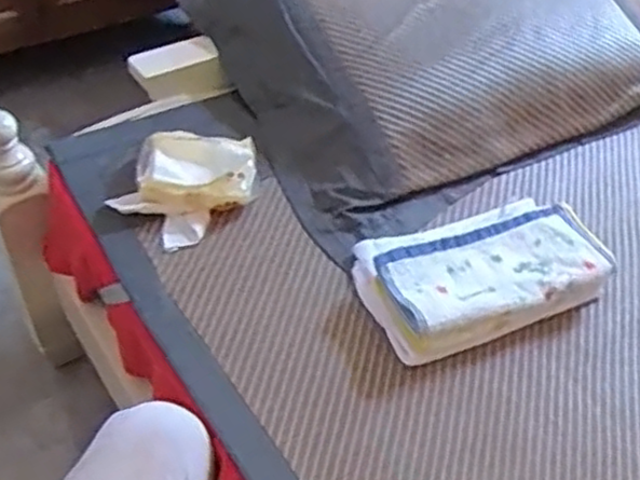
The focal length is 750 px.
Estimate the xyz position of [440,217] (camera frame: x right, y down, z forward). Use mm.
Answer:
(145, -27, 893)

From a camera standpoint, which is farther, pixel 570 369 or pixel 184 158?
pixel 184 158

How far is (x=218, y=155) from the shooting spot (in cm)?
85.5

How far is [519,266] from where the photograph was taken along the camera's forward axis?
0.790 m

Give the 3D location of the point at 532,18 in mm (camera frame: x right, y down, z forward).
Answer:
(286, -297, 1005)

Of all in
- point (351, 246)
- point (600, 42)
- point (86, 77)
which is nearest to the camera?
point (351, 246)

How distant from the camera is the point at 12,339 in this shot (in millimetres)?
1235

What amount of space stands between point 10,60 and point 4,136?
0.866 meters

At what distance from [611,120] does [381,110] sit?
0.344 meters

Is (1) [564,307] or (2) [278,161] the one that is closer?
(1) [564,307]

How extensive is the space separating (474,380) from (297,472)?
20.4 cm

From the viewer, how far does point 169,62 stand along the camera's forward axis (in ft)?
3.248

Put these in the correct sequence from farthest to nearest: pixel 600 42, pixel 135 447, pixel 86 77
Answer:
pixel 86 77, pixel 600 42, pixel 135 447

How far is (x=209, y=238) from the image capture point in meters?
0.838

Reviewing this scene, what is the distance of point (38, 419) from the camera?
1.166m

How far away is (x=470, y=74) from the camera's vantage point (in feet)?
3.098

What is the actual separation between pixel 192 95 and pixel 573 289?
1.786ft

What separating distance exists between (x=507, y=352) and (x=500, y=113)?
324 millimetres

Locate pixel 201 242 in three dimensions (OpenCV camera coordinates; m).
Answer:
(-0.132, 0.003, 0.832)

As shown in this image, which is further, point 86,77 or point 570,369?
point 86,77

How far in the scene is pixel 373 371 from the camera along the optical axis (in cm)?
73.5

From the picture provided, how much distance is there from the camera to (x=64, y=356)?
1.208 meters

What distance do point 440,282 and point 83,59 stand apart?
4.209ft
